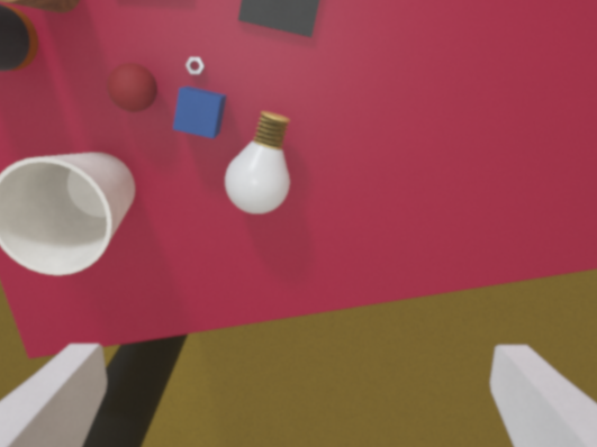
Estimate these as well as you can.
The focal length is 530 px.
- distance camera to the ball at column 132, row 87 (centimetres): 41.6
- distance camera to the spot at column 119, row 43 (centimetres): 44.4
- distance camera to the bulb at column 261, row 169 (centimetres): 42.5
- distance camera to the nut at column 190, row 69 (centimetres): 44.3
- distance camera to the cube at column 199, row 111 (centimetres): 42.6
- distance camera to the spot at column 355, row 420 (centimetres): 137.7
